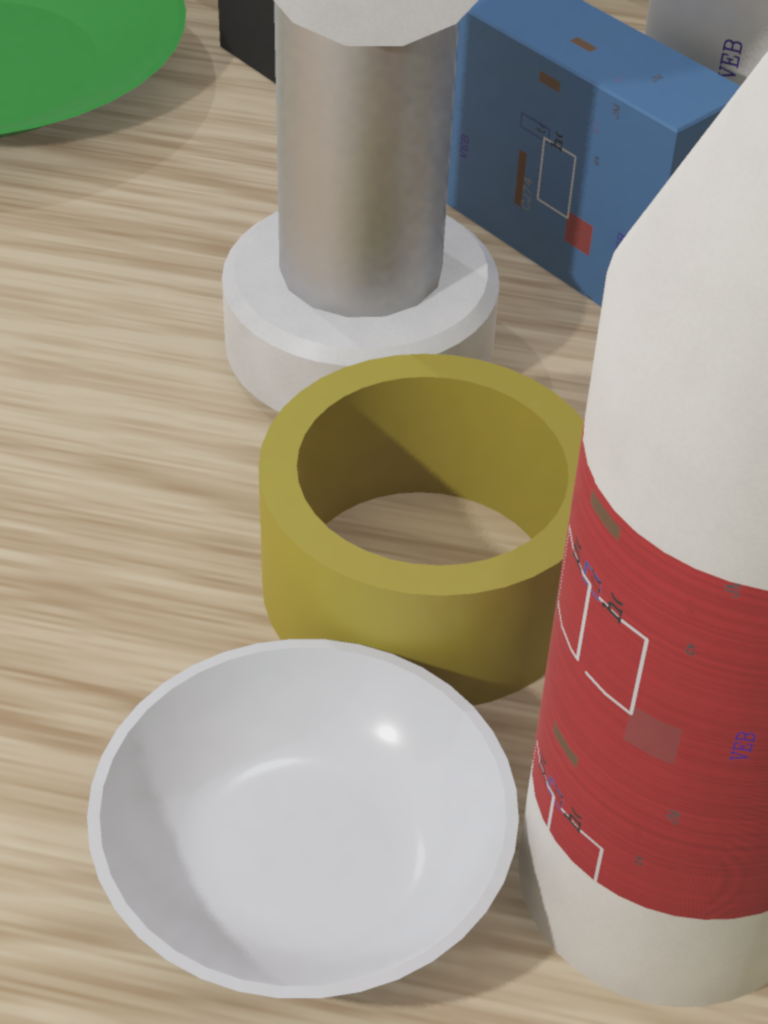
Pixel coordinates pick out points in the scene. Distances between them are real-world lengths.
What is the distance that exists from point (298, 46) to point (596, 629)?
0.220m

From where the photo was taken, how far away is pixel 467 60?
595 millimetres

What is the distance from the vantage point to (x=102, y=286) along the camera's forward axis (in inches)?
23.75

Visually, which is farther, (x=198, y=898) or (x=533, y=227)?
(x=533, y=227)

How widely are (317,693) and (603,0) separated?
0.425m

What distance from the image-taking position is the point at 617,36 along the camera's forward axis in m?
0.574

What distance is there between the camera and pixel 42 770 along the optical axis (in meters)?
0.456

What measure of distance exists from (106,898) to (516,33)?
12.54 inches

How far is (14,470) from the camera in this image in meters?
0.536

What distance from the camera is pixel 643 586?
12.65 inches

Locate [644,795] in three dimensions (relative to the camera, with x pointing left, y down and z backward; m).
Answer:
(-0.055, 0.060, -0.359)

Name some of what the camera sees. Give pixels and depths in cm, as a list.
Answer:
- bowl [302, 818]: 44.2 cm

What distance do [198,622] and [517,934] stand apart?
0.134 meters

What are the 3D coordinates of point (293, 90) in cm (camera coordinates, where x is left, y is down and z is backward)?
(2.6, -12.3, -49.3)

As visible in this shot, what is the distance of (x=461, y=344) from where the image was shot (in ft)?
1.772

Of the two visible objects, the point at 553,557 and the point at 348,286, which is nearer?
the point at 553,557

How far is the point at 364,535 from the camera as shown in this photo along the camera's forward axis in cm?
52.1

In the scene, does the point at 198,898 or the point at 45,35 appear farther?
the point at 45,35
